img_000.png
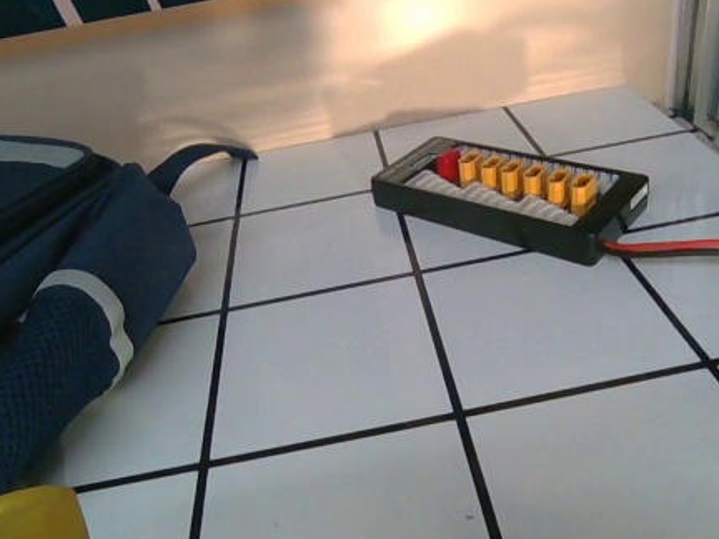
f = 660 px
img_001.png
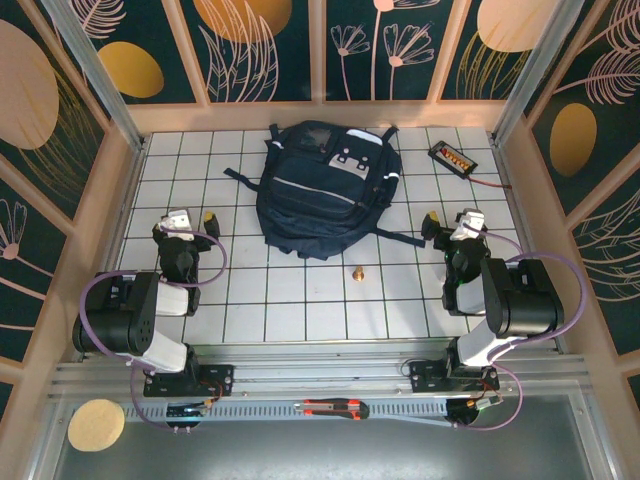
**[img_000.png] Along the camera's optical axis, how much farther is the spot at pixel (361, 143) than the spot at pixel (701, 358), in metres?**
0.228 meters

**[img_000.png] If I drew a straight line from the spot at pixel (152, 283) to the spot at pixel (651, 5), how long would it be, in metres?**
0.399 meters

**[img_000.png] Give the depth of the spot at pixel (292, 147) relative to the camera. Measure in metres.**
0.499 meters

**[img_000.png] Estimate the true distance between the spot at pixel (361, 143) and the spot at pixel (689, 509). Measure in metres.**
0.342 meters

